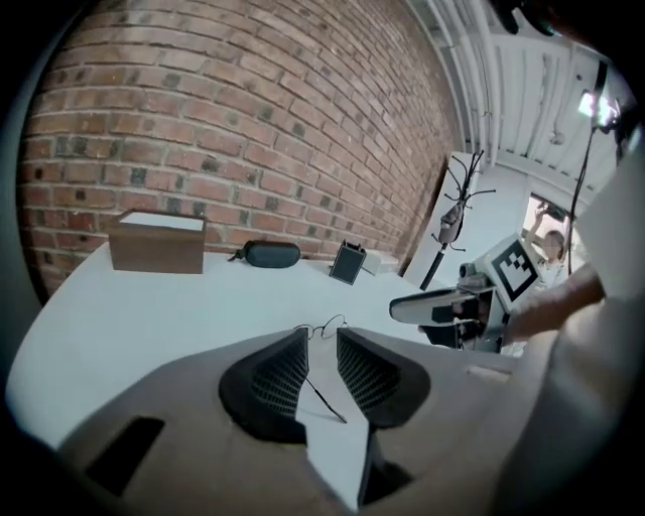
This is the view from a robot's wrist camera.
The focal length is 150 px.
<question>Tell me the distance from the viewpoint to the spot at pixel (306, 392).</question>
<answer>15.7 cm.</answer>
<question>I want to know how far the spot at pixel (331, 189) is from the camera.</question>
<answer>53.8 cm.</answer>
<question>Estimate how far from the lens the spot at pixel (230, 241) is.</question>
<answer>40.3 cm.</answer>
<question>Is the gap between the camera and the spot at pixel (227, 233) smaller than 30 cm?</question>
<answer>No.</answer>
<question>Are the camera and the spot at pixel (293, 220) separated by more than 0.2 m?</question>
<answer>Yes.</answer>
